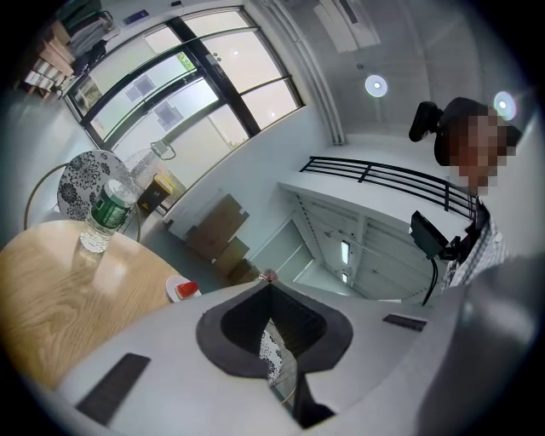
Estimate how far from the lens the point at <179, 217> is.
2.02 meters from the camera.

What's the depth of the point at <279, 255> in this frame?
Close to 3.86 meters.

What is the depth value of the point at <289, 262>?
Roughly 4.27 meters.

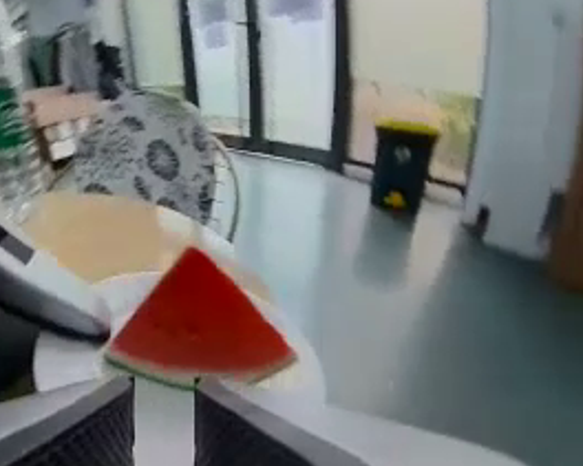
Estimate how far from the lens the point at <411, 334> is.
1.21 meters from the camera.

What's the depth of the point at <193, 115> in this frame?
Close to 0.60 meters.

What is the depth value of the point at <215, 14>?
Roughly 2.59 meters.

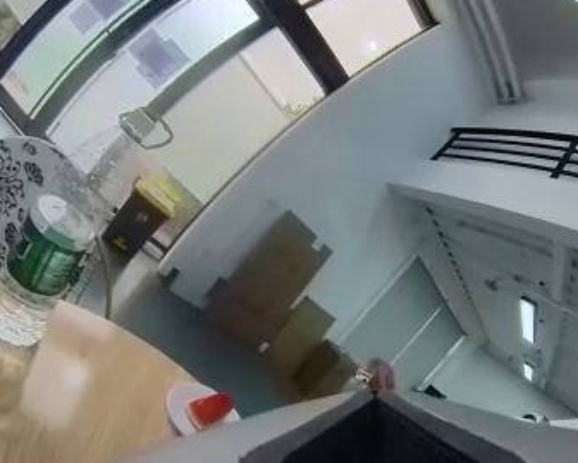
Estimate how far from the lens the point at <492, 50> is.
2.34 meters from the camera.

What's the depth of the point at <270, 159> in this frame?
Close to 2.43 meters.

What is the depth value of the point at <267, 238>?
Roughly 2.33 meters.

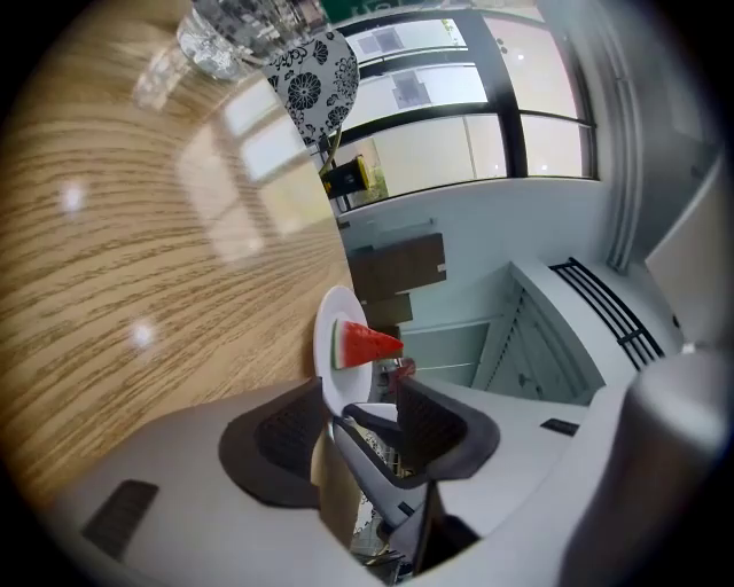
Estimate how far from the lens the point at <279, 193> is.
0.12 meters from the camera.

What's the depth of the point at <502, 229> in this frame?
Close to 1.80 meters.

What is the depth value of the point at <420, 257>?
Roughly 2.01 meters.

